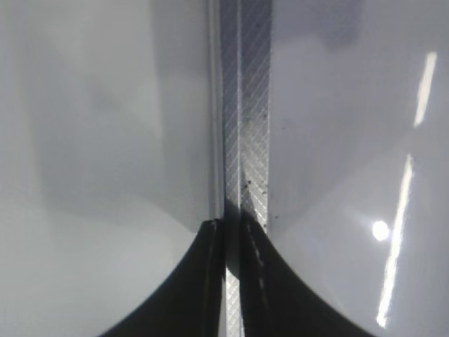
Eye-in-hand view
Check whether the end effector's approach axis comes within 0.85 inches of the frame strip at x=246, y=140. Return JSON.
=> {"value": false}
